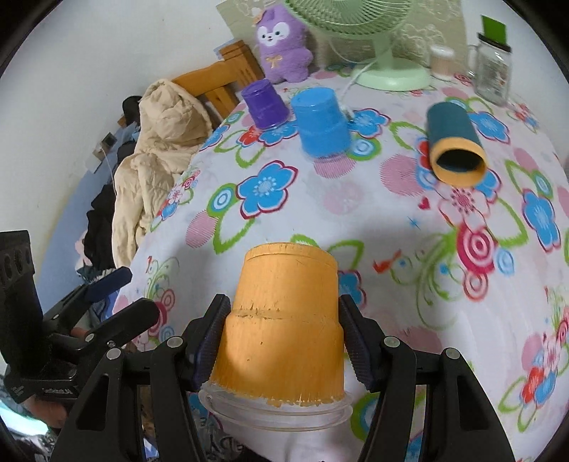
* **range to pixel (164,244):** 31.1 cm
* **range to pixel (318,59):** 41.6 cm
* **pixel (394,284)-pixel (181,322) closer to camera:** Pixel (394,284)
* **pixel (436,86) camera depth:** 25.8 cm
* **pixel (315,336) camera distance:** 8.1 cm
* **camera range to pixel (447,277):** 15.1 cm
* **d(pixel (315,336), pixel (318,59)):** 62.0 cm
